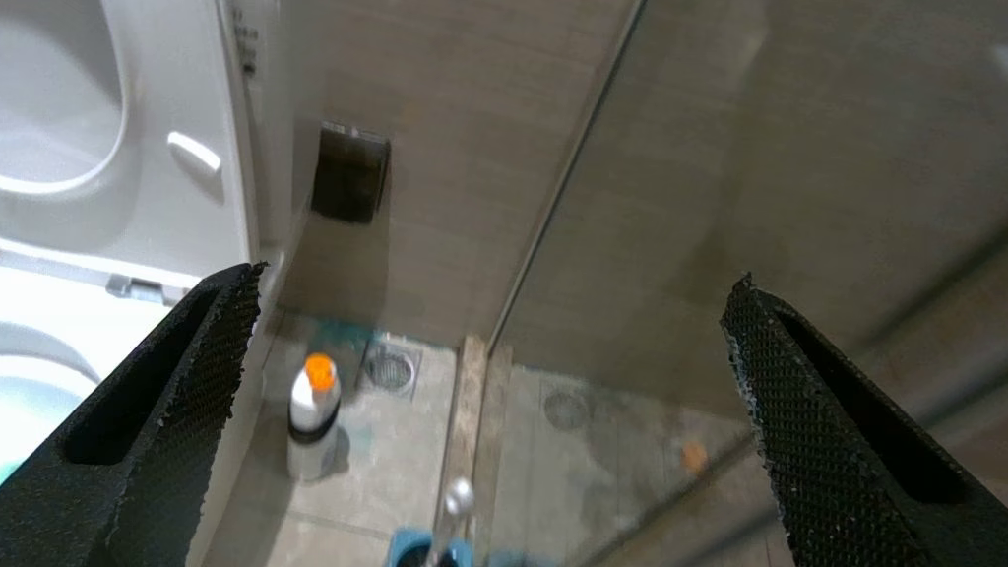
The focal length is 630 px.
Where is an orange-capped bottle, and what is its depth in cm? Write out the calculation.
Position in the image: (312, 415)
Edge pixels: (288, 414), (335, 418)
Span in the image = sqrt((335 - 288)^2 + (418 - 414)^2) = 47 px
Actual span ≈ 6.2 cm
Distance = focal length * actual span / span in the image = 630 * 6.2 / 47 = 83.1 cm
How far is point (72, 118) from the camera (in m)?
0.51
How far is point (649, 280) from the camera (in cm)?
91.9
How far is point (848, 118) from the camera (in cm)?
69.1
